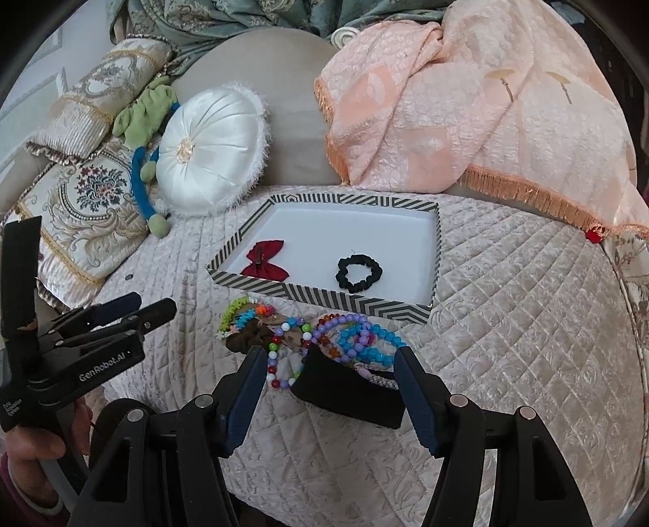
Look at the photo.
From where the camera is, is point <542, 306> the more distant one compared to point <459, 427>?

yes

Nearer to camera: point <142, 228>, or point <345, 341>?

point <345, 341>

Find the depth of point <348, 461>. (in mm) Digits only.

187

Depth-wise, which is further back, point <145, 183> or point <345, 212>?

point <145, 183>

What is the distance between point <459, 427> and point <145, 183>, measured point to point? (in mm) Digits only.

866

